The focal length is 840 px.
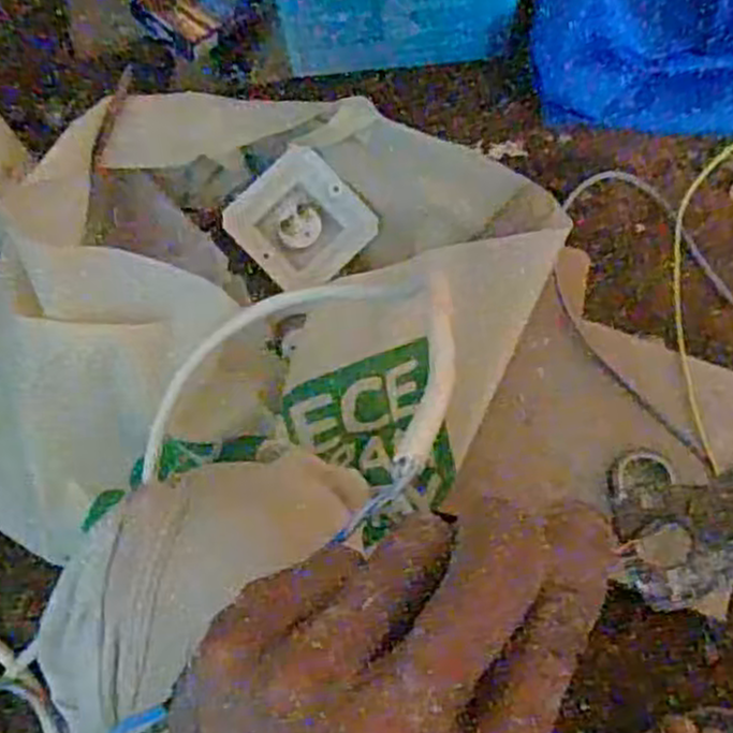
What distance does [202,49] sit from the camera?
60.0 centimetres

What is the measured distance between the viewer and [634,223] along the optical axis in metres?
0.659

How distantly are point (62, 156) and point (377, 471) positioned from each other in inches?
11.20

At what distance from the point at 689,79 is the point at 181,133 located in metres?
0.397

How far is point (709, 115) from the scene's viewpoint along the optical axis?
0.669m

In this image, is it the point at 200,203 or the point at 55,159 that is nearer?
the point at 55,159

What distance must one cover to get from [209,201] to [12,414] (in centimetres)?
20.2

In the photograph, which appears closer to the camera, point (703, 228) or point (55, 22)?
point (55, 22)

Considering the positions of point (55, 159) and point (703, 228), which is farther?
point (703, 228)

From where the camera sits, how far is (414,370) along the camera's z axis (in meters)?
0.545

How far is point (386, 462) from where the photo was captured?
1.777 feet

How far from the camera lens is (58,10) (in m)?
0.543

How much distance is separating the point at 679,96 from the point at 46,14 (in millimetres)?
473

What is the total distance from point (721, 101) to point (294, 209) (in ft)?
1.150

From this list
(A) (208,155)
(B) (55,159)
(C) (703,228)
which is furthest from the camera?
(C) (703,228)

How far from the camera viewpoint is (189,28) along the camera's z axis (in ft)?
1.958

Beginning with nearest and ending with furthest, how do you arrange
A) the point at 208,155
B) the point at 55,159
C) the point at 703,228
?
the point at 55,159 < the point at 208,155 < the point at 703,228

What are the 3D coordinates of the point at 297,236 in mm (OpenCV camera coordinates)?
(-51, -96, 623)

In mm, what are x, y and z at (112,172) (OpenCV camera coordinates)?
(-170, -129, 557)

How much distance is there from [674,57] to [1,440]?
57.0cm

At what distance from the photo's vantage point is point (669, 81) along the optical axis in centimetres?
66.4

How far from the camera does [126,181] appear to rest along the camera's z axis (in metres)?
0.564

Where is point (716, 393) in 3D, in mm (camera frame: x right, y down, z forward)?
(252, 19, 609)
